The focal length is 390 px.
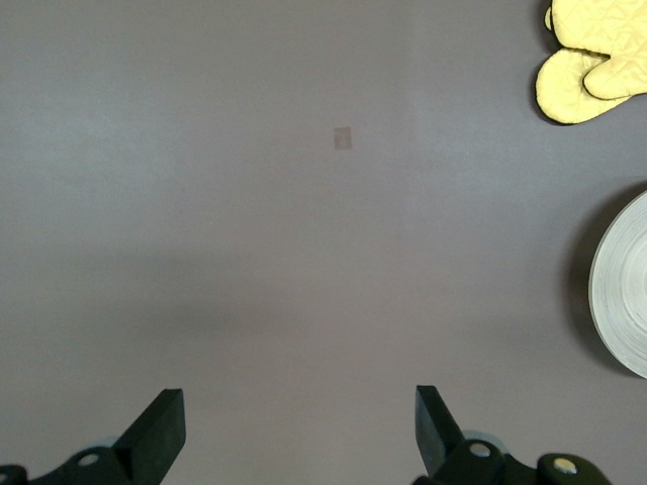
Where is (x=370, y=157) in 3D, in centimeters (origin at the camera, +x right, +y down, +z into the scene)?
(6.1, -12.5, 54.4)

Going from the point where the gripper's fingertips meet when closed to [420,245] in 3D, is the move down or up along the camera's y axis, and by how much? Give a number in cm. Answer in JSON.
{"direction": "up", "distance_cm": 6.5}

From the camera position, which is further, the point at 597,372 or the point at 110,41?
the point at 597,372

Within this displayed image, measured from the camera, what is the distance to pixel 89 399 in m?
0.59

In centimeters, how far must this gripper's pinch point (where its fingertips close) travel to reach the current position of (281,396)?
46.0

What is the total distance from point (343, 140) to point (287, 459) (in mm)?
487

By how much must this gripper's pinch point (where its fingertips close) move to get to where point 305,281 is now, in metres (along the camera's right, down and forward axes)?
(-0.020, -0.013, 0.402)

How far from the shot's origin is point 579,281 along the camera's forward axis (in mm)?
564

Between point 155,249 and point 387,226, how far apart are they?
1.099 ft

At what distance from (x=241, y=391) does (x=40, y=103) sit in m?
0.50

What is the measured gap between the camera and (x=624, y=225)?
516mm

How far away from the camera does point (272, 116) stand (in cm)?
53.8

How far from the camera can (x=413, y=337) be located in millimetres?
576

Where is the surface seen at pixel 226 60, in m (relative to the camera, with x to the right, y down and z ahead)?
(-0.135, -0.254, 0.529)

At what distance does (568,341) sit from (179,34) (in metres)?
0.70

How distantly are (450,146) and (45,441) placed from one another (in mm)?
752

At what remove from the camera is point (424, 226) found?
55.5 cm

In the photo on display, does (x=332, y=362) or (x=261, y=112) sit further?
(x=332, y=362)

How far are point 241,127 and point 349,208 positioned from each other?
0.613 ft

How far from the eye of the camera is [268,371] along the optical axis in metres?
0.58

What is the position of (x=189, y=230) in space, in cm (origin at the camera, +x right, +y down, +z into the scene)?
(-19.6, -2.3, 55.9)

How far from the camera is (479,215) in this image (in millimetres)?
553

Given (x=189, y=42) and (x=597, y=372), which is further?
(x=597, y=372)

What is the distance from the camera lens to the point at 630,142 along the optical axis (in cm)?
53.9

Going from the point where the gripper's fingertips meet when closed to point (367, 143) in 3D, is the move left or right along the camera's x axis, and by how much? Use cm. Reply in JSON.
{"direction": "right", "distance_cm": 6.7}
